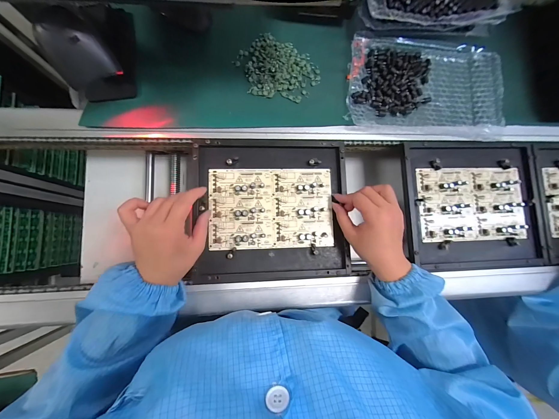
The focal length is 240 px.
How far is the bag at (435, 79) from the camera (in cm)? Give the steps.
Edges: (347, 78), (503, 82)
Physical span ≈ 29.1 cm
Apparent span = sqrt((503 - 347)^2 + (82 - 78)^2) = 156 px
Distance from the camera = focal length * physical span / apparent span = 240 * 29.1 / 156 = 44.8 cm
